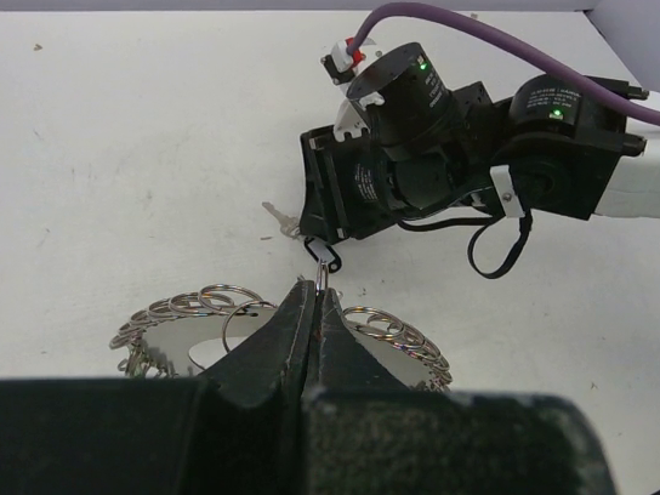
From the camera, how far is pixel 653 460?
1.568ft

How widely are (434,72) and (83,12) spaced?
1.568 feet

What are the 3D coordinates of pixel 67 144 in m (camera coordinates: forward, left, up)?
(0.479, 0.266, 0.104)

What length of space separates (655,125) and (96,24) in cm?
58.5

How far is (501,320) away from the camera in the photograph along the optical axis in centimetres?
51.0

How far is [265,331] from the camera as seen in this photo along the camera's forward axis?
0.103 meters

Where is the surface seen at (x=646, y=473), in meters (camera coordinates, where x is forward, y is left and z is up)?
(0.468, -0.312, -0.224)

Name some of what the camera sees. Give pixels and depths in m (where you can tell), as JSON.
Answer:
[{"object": "silver key", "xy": [286, 225], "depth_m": 0.500}, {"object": "white worktop", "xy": [92, 126], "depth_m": 0.496}, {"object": "keyring", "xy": [231, 301]}]

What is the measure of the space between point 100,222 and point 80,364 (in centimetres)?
13.4

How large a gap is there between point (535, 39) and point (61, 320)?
2.648 ft

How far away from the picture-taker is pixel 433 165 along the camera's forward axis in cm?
31.6

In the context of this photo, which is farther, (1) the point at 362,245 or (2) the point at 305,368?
(1) the point at 362,245

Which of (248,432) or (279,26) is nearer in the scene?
(248,432)

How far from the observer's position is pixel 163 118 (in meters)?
0.524

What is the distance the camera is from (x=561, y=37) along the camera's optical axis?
811 millimetres

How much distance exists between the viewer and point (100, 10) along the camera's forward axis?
578 millimetres

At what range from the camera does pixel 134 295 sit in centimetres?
42.6
